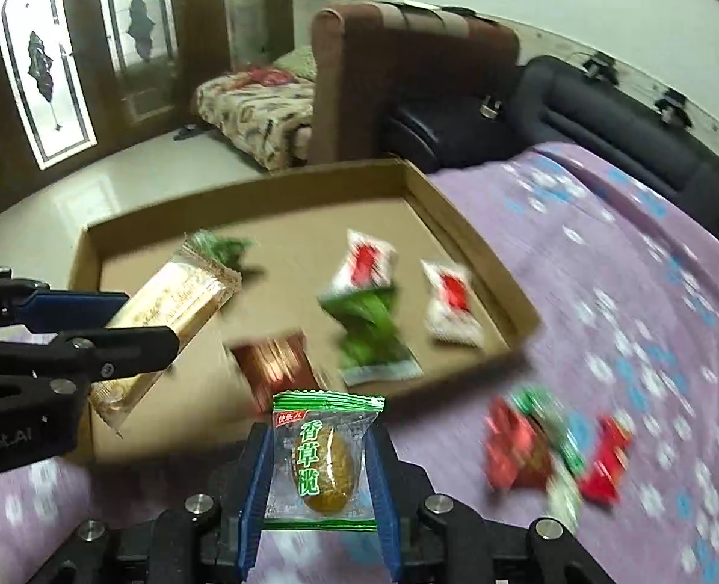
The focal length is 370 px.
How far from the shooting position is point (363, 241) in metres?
0.28

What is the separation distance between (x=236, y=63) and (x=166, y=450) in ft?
10.54

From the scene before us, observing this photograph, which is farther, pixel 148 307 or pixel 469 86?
pixel 469 86

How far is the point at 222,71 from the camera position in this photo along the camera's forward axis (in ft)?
8.17

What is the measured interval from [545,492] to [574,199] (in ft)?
1.16

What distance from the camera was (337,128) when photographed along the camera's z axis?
1.23m

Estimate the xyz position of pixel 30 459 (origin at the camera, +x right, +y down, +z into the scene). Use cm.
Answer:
(-7.5, 3.6, 5.3)

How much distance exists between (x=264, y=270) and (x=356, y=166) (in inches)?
5.14

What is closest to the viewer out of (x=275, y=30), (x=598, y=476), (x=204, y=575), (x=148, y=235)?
(x=204, y=575)

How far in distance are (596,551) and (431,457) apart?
13.2cm

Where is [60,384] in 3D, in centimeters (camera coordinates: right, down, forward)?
(-7.4, 2.1, 6.7)

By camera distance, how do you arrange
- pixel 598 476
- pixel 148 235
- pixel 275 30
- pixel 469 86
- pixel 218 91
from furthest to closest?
pixel 275 30, pixel 218 91, pixel 469 86, pixel 148 235, pixel 598 476

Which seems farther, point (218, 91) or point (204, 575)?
point (218, 91)

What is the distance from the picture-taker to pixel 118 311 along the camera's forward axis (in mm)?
141

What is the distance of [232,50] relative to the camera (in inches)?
95.43

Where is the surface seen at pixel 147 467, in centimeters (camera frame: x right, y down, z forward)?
(-11.9, 9.7, 16.7)

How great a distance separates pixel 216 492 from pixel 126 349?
6.4 cm

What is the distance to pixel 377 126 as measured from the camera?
1.31 meters

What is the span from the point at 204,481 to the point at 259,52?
129.62 inches

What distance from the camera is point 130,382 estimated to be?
0.12m

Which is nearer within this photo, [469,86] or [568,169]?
[568,169]

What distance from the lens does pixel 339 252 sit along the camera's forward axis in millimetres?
292

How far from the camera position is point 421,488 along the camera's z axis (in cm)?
8.3
